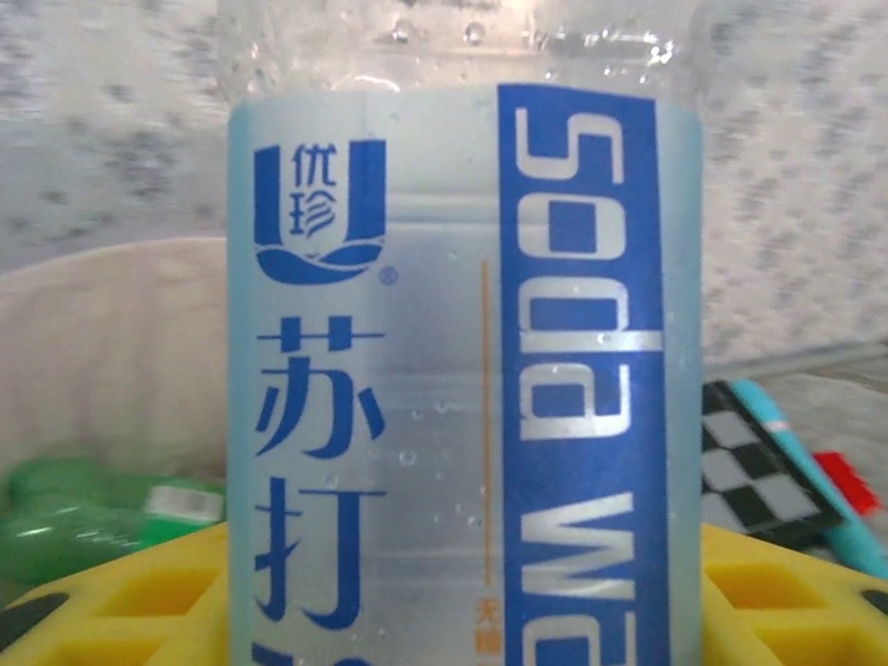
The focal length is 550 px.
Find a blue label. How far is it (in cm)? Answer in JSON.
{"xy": [584, 419], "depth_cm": 5.4}
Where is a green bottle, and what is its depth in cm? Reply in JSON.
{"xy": [75, 516], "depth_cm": 26.6}
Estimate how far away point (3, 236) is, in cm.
35.9
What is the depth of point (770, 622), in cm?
5.6
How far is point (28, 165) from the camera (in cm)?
33.6
